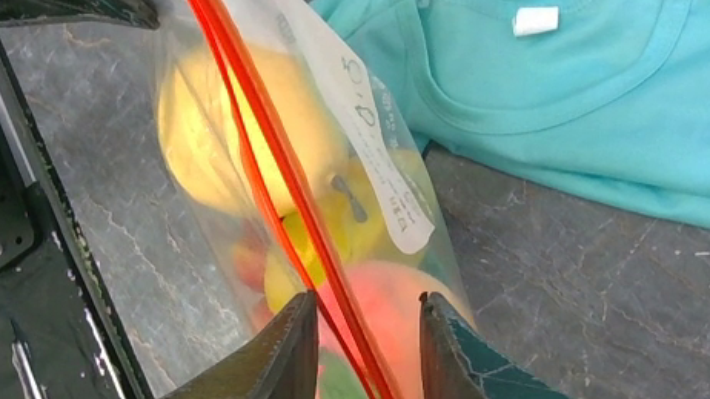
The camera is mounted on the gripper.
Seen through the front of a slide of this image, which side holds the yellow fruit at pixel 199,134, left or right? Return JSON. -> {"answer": "left"}
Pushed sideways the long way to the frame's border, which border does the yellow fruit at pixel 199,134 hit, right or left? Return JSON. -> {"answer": "right"}
